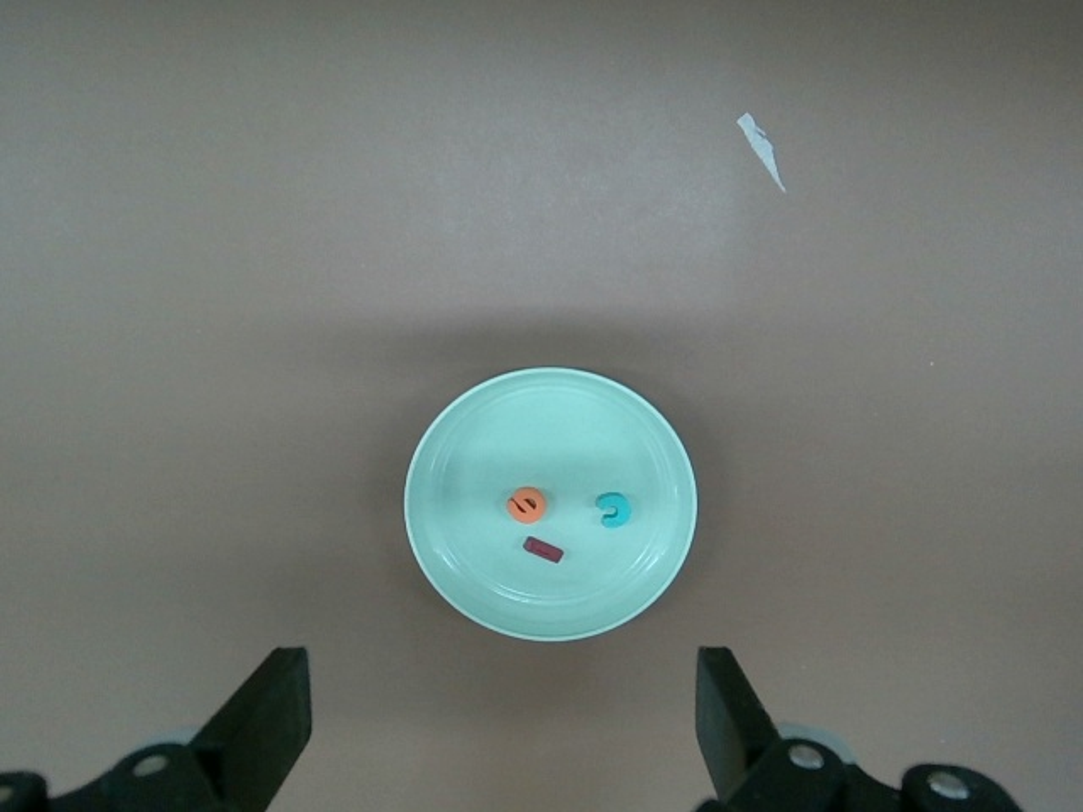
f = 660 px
- Before I pick it up, is the blue plate wider than 300 mm?
- No
